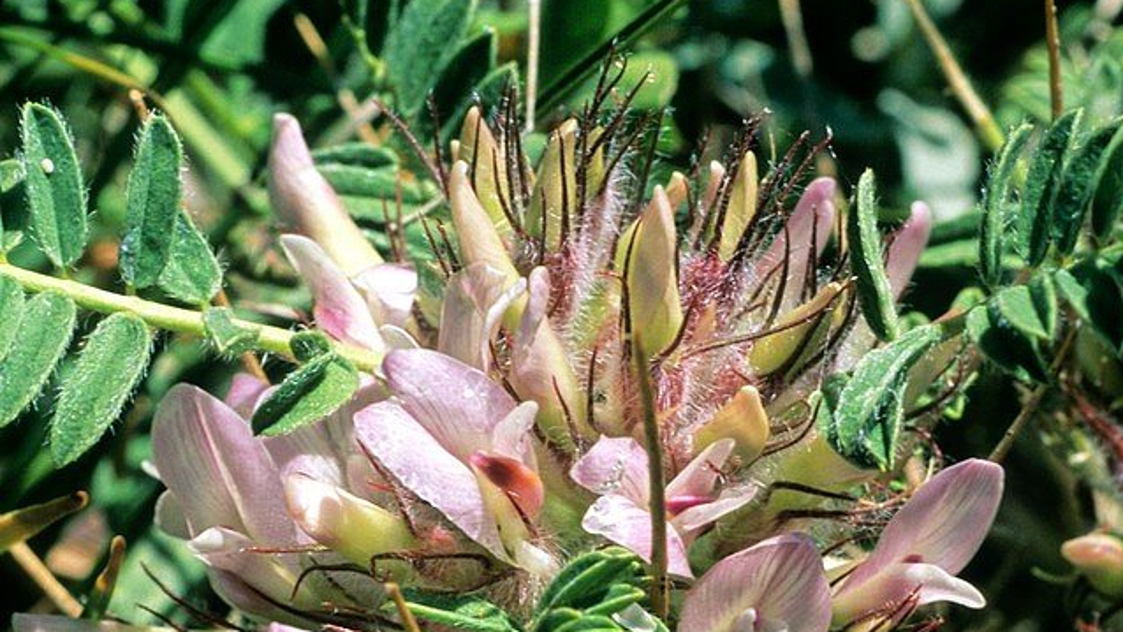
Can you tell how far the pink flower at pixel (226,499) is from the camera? About 23.6 cm
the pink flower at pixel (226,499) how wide About 1.0 cm
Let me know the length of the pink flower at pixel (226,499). About 1.9 cm
